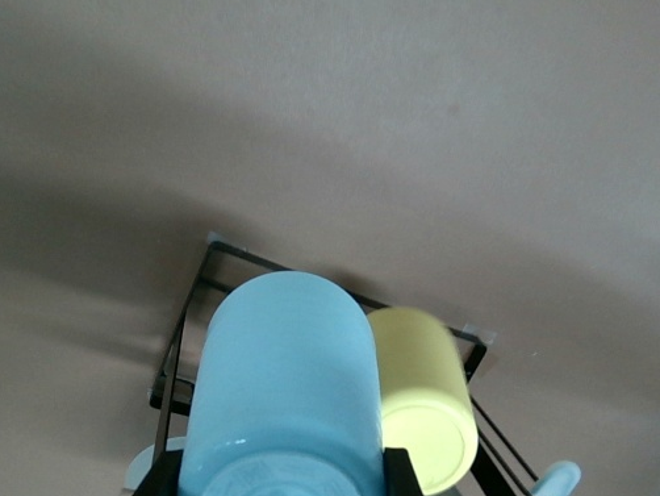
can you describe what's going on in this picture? a light blue cup and a smaller yellow one are close to the camera, next to a black wire rack. bits of other pale blue things show near the bottom edge. behind it all is a plain greyish surface with soft shadows.
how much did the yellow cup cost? can't tell from a photo
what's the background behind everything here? it's a plain, greyish surface with soft shadows on it.
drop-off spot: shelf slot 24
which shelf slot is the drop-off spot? the drop-off spot is shelf slot 24.
How far are the yellow cup at (425, 399) and the spot at pixel (602, 103) from each other? Answer in a sentence. Measured in 3D, the distance from the yellow cup at (425, 399) to the spot at pixel (602, 103) is 264 millimeters.
Please report the distance between the lens and the blue cup at (279, 445). Answer in a sentence. The distance between the camera and the blue cup at (279, 445) comes out to 123 millimeters.
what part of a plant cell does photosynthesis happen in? the chloroplast
